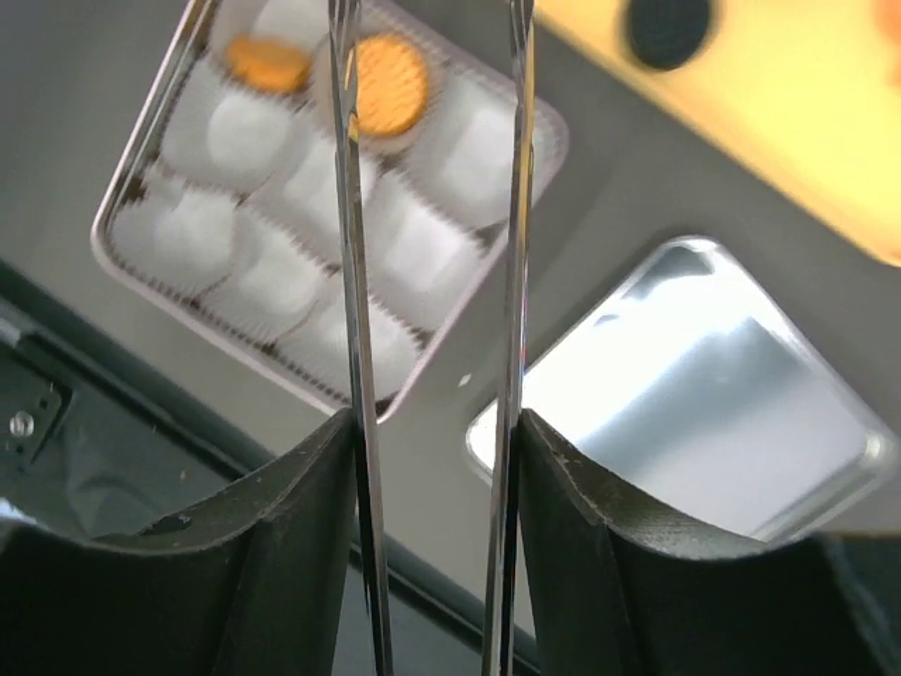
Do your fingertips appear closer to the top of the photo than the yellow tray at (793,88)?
no

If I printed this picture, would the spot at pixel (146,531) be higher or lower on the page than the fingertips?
lower

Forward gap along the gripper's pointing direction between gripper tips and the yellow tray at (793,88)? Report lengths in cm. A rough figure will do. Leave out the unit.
20

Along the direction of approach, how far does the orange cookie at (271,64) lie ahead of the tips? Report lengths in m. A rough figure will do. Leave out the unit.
0.20

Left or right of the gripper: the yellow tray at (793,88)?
right

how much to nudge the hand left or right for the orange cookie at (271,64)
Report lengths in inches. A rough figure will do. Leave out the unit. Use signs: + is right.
-3

